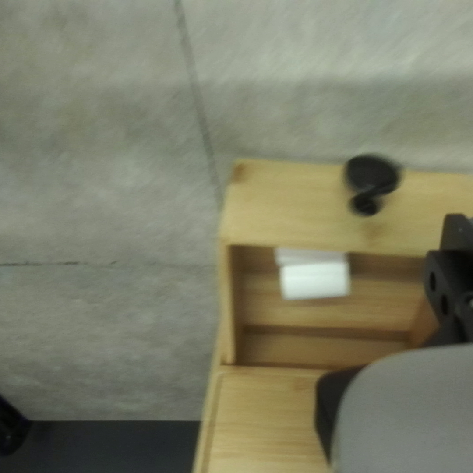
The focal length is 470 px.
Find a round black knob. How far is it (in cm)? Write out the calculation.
Location: (372, 176)
Edges: (372, 154), (372, 215)
Apparent size = 215 − 154 = 61 px
Real size ≈ 3.3 cm
Depth = focal length × real size ÷ apparent size = 470 × 3.3 ÷ 61 = 25.4 cm
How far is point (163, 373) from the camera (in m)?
0.556
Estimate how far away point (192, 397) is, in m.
0.606
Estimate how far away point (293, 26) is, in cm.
23.5
